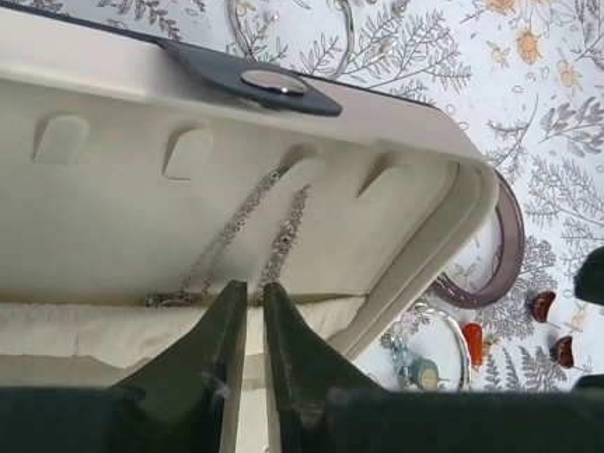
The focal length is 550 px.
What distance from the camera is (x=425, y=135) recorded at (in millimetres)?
121

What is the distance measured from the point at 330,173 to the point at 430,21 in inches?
8.00

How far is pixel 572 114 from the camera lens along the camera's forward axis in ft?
1.161

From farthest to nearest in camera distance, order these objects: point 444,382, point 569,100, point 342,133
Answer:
1. point 569,100
2. point 444,382
3. point 342,133

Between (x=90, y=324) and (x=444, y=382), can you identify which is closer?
(x=90, y=324)

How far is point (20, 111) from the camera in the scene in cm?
9.3

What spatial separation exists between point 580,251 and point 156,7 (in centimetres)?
28.0

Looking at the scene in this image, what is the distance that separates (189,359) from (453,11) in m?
0.278

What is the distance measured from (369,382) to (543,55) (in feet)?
1.058

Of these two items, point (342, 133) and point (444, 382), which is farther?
point (444, 382)

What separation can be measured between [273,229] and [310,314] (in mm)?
43

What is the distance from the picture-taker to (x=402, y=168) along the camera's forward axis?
0.135 meters

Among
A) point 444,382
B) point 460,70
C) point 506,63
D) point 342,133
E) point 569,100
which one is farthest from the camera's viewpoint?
point 569,100

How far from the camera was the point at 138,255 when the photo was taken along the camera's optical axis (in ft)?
0.439

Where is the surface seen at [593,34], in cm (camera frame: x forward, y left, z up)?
(37.8, -19.5, 12.9)

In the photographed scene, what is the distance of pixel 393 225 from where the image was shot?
6.12 inches

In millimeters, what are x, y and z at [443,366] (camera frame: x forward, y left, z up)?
(273, -69, -69)

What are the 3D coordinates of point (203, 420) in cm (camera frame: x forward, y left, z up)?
(6.1, 1.1, -2.2)

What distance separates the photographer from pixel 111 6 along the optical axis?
8.14 inches

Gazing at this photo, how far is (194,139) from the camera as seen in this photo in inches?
4.32

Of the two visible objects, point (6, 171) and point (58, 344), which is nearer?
point (6, 171)

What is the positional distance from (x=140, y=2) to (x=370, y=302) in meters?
0.148

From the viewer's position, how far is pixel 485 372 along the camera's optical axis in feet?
0.946
